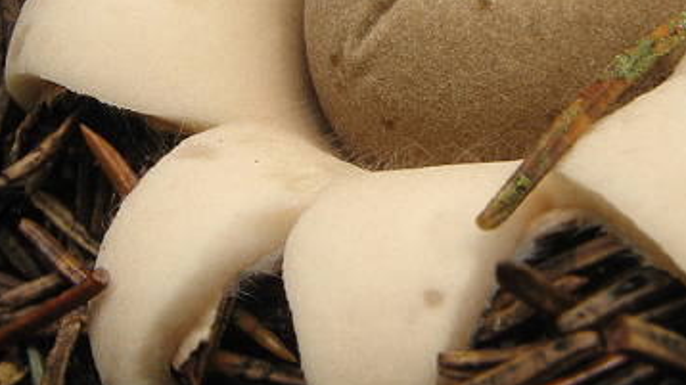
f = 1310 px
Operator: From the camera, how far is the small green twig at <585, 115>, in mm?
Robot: around 79 mm
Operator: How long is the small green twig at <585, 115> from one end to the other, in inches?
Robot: around 0.7 in
